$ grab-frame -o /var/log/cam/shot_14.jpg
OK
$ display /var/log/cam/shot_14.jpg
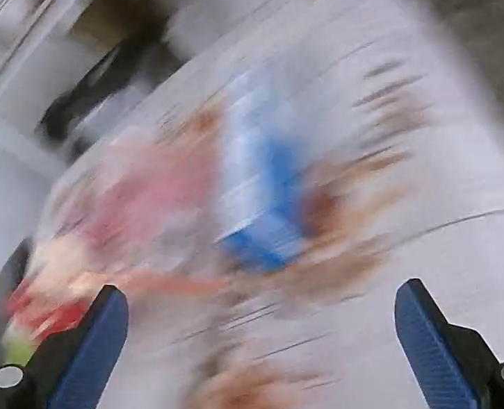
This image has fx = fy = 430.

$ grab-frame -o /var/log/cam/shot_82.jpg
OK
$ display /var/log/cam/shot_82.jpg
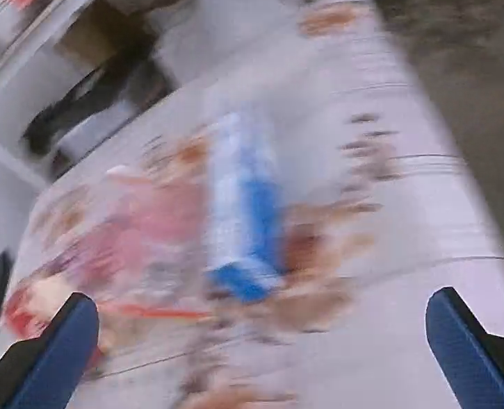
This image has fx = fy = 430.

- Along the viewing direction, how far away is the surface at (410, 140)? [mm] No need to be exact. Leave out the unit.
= 319
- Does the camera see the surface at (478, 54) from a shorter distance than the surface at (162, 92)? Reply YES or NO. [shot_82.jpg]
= YES
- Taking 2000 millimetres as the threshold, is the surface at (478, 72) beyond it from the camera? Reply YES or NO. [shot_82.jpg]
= NO
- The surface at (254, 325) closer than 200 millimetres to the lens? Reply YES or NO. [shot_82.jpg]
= NO
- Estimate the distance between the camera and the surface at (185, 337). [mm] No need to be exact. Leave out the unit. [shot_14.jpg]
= 301
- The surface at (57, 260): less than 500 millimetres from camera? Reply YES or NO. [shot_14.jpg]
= YES
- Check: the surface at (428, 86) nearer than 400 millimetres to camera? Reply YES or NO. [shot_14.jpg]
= YES
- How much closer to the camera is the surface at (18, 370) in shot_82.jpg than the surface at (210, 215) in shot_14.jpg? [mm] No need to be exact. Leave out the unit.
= 247
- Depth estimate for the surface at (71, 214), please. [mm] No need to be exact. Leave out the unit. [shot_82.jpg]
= 640
